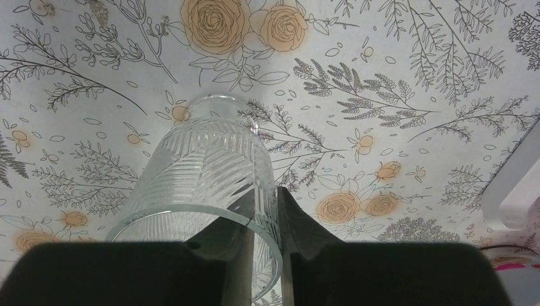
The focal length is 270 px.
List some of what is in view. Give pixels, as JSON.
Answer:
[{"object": "clear cut glass", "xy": [204, 166]}]

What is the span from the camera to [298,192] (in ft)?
0.77

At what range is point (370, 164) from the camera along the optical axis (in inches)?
8.81

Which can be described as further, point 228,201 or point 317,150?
point 317,150

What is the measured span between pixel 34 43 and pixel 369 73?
0.680 feet

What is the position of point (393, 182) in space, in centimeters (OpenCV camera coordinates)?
(10.6, 2.3, 23.6)

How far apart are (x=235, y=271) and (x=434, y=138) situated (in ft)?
0.68

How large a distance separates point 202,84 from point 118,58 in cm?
5.3

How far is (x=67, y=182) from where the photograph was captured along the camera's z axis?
0.22 metres

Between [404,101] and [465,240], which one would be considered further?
[465,240]

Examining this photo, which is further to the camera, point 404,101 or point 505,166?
point 505,166

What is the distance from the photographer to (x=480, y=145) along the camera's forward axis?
219 mm

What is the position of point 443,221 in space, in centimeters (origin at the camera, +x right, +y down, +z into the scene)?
(16.9, 6.5, 26.7)

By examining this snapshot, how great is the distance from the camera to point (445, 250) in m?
0.03

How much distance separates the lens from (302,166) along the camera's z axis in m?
0.22

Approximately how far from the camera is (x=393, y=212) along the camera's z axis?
0.26 metres

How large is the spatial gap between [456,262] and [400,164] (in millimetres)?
211

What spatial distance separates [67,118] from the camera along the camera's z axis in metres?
0.19
